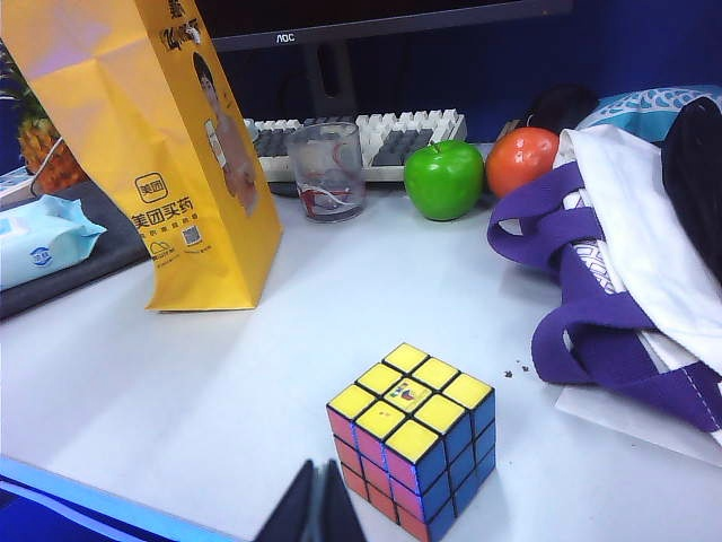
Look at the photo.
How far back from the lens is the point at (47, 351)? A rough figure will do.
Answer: roughly 43 cm
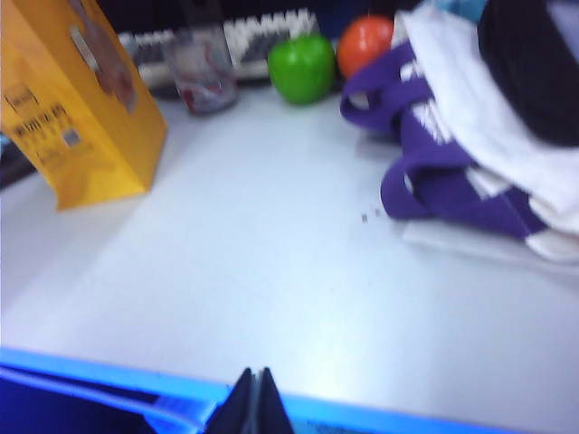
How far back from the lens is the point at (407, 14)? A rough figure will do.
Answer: roughly 40 cm
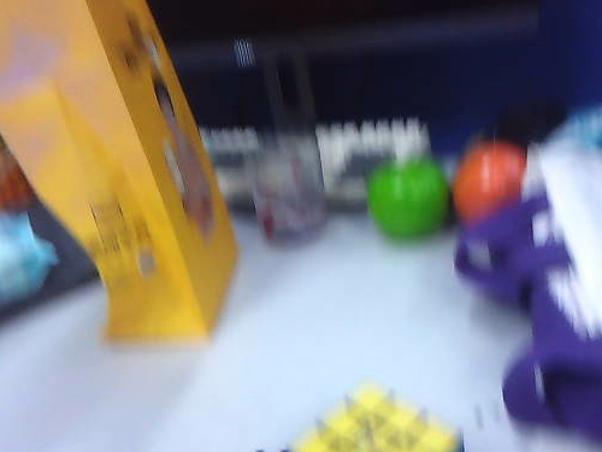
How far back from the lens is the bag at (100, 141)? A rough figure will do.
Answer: roughly 38 cm
